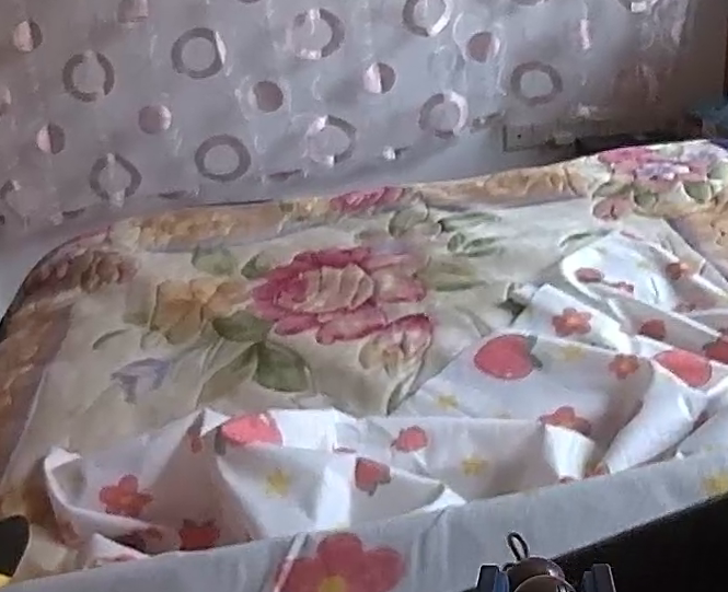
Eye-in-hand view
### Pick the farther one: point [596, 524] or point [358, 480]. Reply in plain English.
Between point [596, 524] and point [358, 480], the object deeper in the scene is point [358, 480].

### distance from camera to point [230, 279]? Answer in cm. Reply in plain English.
From the viewpoint of this photo, point [230, 279] is 106.0 cm away.

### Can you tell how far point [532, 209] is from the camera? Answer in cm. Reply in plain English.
From the viewpoint of this photo, point [532, 209] is 112.7 cm away.

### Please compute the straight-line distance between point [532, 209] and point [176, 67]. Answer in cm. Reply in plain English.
The vector from point [532, 209] to point [176, 67] has a length of 115.0 cm.

